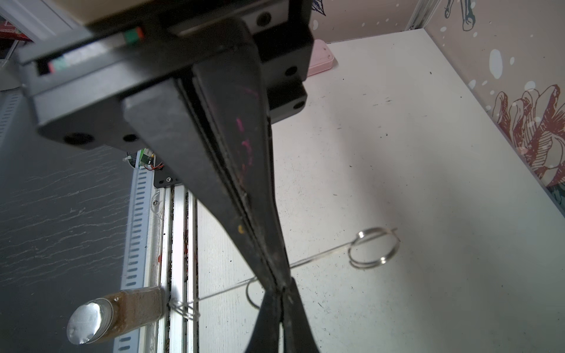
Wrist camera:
Q: Find the distance between the surface at (335, 325) and the camera. Answer in a sentence.
A: The camera is 32.6 centimetres from the surface at (335, 325).
Q: Find the distance between the surface at (420, 168) and the camera. Answer in a sentence.
A: The camera is 43.1 centimetres from the surface at (420, 168).
Q: Find the distance between the surface at (252, 181) and the camera. Answer in a sentence.
A: The camera is 6.8 centimetres from the surface at (252, 181).
Q: Find the distance between the surface at (185, 268) and the camera. Answer in a sentence.
A: The camera is 37.0 centimetres from the surface at (185, 268).
Q: Find the distance between the surface at (202, 289) and the camera. Answer in a sentence.
A: The camera is 35.3 centimetres from the surface at (202, 289).
Q: Find the distance between the surface at (315, 263) and the camera. Answer in a sentence.
A: The camera is 36.3 centimetres from the surface at (315, 263).
Q: Let me know whether the surface at (47, 207) is farther from the camera than 90 centimetres.
A: nope
